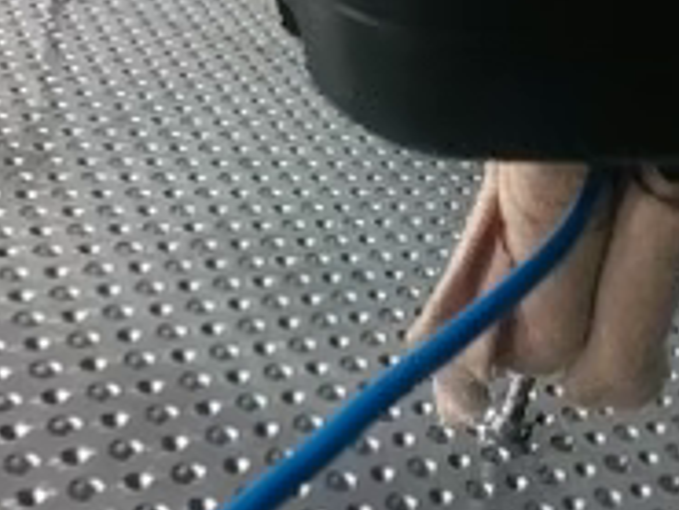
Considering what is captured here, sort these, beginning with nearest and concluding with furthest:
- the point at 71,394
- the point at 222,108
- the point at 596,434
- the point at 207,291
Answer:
the point at 71,394 < the point at 596,434 < the point at 207,291 < the point at 222,108

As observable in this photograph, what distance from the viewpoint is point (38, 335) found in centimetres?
38.8

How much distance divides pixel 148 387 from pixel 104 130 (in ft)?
0.626

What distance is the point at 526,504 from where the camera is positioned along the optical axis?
0.353 meters

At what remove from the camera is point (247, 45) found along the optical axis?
0.669 metres

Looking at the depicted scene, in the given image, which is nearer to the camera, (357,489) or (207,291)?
(357,489)

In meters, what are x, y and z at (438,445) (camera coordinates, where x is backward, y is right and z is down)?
(-0.370, 0.033, 0.064)

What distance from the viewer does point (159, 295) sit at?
42.2cm

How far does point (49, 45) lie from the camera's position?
60.5 centimetres

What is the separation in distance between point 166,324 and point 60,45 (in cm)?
25.5

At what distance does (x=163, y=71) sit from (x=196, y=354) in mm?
253

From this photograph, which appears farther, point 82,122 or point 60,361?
point 82,122

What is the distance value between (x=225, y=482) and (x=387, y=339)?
0.103 metres

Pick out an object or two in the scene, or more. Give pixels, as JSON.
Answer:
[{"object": "blue cable", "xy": [317, 442]}]

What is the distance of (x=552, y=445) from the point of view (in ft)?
1.249

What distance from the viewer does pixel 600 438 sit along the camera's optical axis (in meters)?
0.392

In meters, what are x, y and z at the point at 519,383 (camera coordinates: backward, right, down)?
(-0.376, 0.061, 0.044)

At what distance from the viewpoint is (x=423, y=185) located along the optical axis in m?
0.549
